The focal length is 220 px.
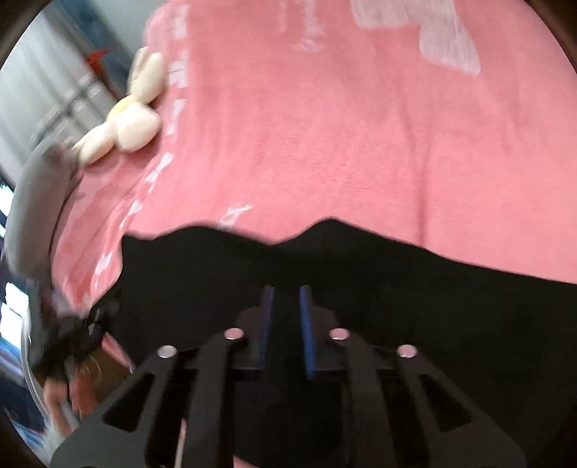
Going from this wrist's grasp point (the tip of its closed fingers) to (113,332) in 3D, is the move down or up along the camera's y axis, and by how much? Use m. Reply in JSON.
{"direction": "down", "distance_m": 0.098}

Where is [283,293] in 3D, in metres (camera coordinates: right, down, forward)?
(-0.003, 0.049, 0.180)

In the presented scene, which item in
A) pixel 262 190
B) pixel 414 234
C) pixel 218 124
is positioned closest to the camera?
pixel 414 234

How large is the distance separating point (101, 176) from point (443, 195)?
78.8cm

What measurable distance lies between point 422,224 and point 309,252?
12.6 cm

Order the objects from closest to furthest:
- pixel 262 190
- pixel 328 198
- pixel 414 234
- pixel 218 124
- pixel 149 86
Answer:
pixel 414 234
pixel 328 198
pixel 262 190
pixel 218 124
pixel 149 86

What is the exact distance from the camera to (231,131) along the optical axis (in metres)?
0.371

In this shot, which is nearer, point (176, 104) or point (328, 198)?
point (328, 198)

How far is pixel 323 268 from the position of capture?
0.622 ft

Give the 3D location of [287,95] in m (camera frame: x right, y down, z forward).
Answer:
(0.000, -0.231, 0.315)

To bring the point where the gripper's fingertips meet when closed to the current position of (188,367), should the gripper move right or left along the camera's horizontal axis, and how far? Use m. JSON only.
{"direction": "left", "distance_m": 0.035}

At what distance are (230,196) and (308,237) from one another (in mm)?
155

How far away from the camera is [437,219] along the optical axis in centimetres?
19.3

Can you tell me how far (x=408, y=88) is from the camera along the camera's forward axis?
0.759ft

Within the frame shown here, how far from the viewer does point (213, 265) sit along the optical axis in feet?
0.697

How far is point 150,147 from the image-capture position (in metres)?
0.551

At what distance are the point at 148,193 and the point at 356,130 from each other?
19.57 inches

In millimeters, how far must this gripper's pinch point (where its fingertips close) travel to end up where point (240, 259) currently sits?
98

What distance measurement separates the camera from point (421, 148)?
0.237 m

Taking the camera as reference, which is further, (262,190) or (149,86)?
(149,86)

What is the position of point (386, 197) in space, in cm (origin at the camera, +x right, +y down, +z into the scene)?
(11.6, -4.3, 23.8)

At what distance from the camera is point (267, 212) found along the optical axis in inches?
10.72

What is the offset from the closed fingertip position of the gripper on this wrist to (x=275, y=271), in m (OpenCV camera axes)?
(-0.012, -0.003, 0.065)

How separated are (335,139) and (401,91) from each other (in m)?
0.128

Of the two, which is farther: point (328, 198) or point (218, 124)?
point (218, 124)

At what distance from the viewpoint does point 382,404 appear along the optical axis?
42 millimetres

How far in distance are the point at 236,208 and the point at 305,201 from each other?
94 mm
